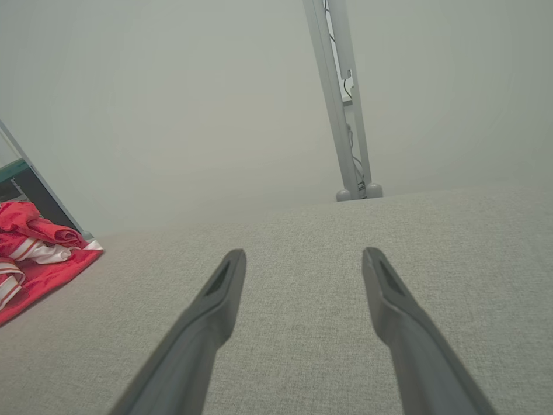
the spot at pixel (x=430, y=365) distance from viewpoint:
60 mm
the spot at pixel (x=60, y=92) distance from viewpoint:
813 mm
camera depth of the spot at pixel (x=494, y=384):
150 mm
range to the spot at pixel (x=379, y=118):
633 mm
